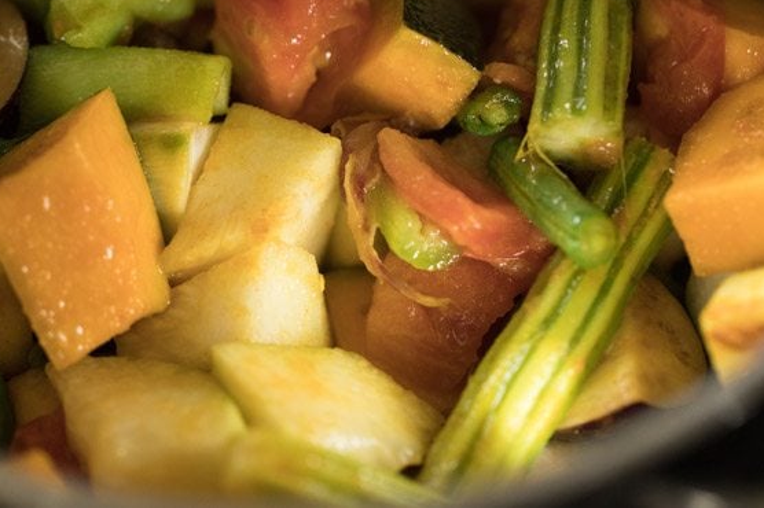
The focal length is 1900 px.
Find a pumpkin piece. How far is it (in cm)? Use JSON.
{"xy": [76, 229], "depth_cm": 28.0}
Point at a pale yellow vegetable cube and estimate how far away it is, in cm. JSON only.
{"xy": [329, 400], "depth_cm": 27.1}
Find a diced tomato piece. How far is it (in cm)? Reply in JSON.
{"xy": [281, 17], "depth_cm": 31.0}
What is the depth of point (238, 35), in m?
0.316
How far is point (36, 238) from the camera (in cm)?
27.8
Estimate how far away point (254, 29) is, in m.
0.311
